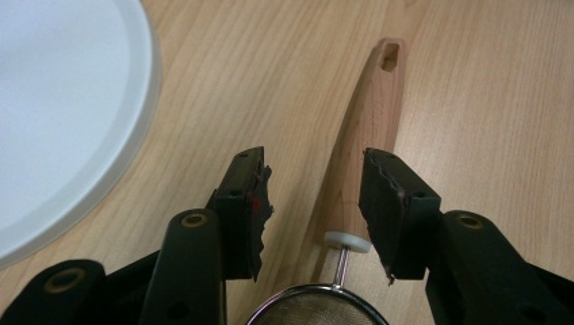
Of the wooden handle at [368, 136] and pixel [303, 115], which has the smaller depth? I'd say the wooden handle at [368, 136].
Compared with pixel [76, 142], is pixel [279, 65] closer to the camera? Return a boolean. false
How far off is pixel [104, 165] from the wooden handle at [368, 136] (cm)? I'd say 12.7 cm.
How far does pixel [436, 241] lie from the point of view of this shot (cm)? Pixel [436, 241] sits about 7.2 cm away.
Who's closer to the camera, pixel [104, 165] or pixel [505, 117]? Pretty sure it's pixel [104, 165].
Check: pixel [145, 228] nearer than 21 cm to camera? Return a boolean. true
Pixel [436, 241] and pixel [303, 115]: distance (cm)? That's roughly 10.6 cm.
